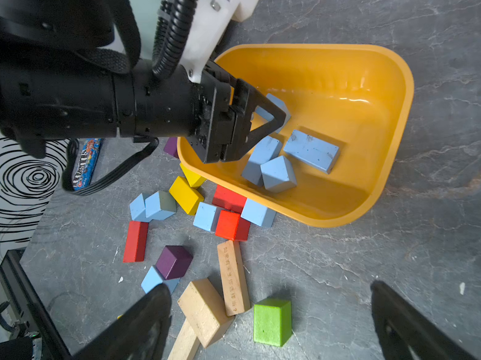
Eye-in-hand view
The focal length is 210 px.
### In the wrist camera image, does the green cube seen at column 273, row 320 need to be moved right or left to be at the yellow block seen at column 188, row 197?
left

### Which side of the yellow tub seen at column 345, row 87 is the yellow block seen at column 188, row 197 on in the image, left or right?
left

### The yellow block seen at column 188, row 197 is fixed in place; which horizontal direction should the blue building block seen at column 305, row 148 be shifted to reach it?
left

### In image coordinates, must the yellow block seen at column 188, row 197 move up or down to reach the green cube seen at column 273, row 320?
down

### To reach the green cube seen at column 273, row 320, which is stationary, would the yellow block seen at column 188, row 197 move closer to the camera or farther from the camera?
closer

### Would advancing the gripper 50 cm along its pointing direction leave the fingertips short of the point level with the yellow tub seen at column 345, row 87? Answer yes or no.
no

### If the gripper were moved 20 cm forward, would its fingertips pass beyond the blue building block seen at column 305, row 148? Answer yes or no.
yes

